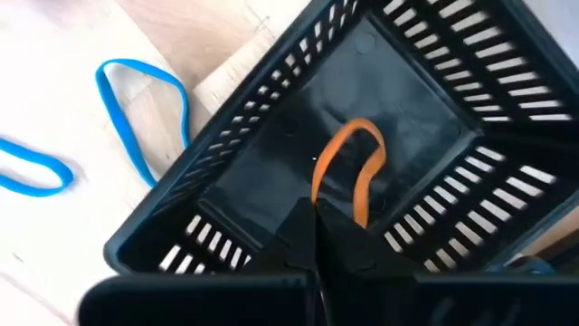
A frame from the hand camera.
[INFO] farther target (point (x=18, y=294), point (x=557, y=34)): point (x=18, y=294)
[INFO] dist point (x=18, y=294) to point (x=557, y=34) (inches): 13
[INFO] farther from lens, point (x=411, y=16) or point (x=55, y=260): point (x=55, y=260)
[INFO] viewer distance to point (x=415, y=159) (inches): 6
